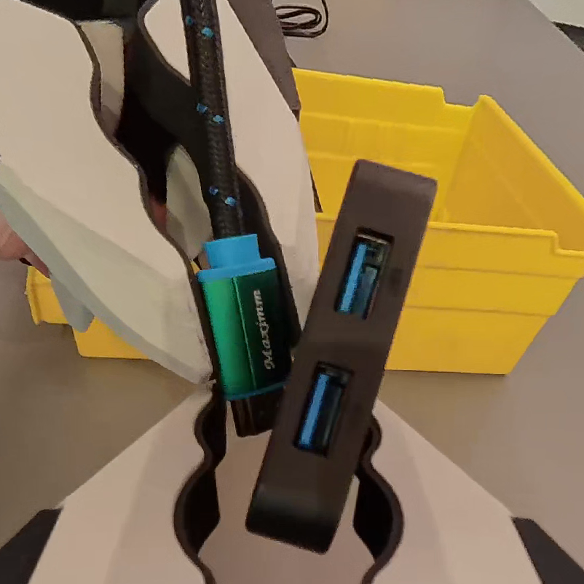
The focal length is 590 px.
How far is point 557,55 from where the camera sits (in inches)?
46.73

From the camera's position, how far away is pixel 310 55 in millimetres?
943

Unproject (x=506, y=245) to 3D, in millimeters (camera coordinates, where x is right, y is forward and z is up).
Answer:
(107, 312, 18)

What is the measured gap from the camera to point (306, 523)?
77 millimetres

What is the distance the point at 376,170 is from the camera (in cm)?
9.5

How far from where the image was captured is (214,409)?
0.12 m

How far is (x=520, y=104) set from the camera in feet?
2.95

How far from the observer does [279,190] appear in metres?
0.14

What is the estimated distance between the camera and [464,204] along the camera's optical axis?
479 millimetres

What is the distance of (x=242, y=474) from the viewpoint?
0.28 meters
